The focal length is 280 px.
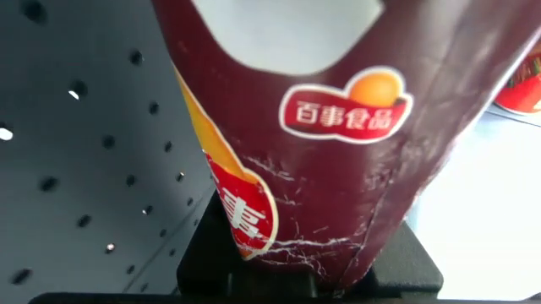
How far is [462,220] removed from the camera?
26.3cm

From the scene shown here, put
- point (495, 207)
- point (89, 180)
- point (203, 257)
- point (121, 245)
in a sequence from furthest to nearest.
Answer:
point (495, 207) → point (121, 245) → point (89, 180) → point (203, 257)

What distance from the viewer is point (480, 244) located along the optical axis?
0.244 m

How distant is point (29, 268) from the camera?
9.3cm

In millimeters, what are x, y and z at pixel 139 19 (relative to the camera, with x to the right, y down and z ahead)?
(-51, -51, 105)

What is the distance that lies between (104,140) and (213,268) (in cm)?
6.9

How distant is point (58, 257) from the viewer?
0.102 m

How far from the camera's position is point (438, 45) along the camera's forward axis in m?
0.033

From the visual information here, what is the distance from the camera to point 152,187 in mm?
138

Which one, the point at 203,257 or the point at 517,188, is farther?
the point at 517,188

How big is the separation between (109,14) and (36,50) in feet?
0.089

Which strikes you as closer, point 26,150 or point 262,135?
point 262,135

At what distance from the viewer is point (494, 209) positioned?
0.277 metres

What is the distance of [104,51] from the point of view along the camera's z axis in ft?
0.312

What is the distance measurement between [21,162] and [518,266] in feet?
1.080

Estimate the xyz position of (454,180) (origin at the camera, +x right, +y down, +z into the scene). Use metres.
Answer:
(0.198, 0.028, 0.304)

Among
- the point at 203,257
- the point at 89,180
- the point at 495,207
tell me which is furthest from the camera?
the point at 495,207

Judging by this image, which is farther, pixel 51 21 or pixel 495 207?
pixel 495 207

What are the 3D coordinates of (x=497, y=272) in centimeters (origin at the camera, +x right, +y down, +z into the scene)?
(18.3, 9.6, 22.6)

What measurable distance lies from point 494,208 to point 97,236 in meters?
0.339

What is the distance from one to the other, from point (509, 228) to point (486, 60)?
309 millimetres

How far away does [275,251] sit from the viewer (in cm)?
6.1

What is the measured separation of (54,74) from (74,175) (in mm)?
35
